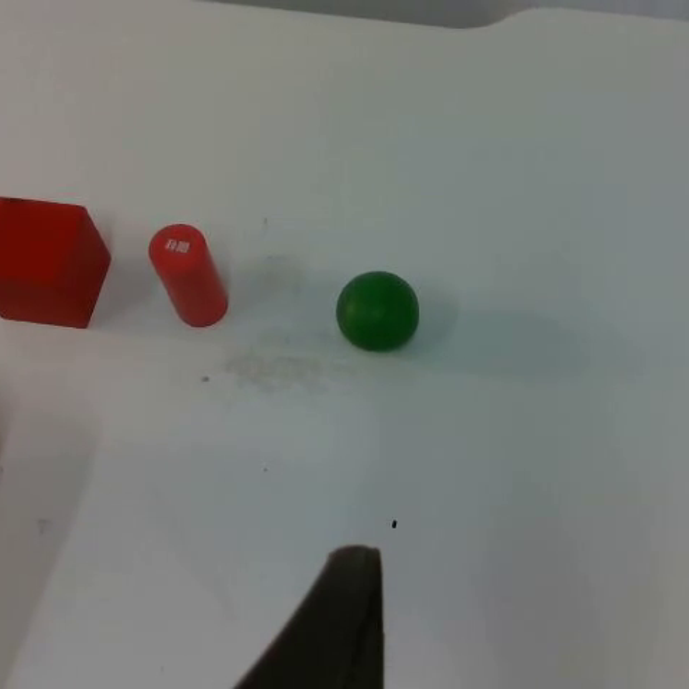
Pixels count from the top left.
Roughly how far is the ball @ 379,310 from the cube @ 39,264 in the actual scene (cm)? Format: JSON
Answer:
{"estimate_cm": 17.5}
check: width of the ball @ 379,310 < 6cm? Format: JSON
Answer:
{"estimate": true}
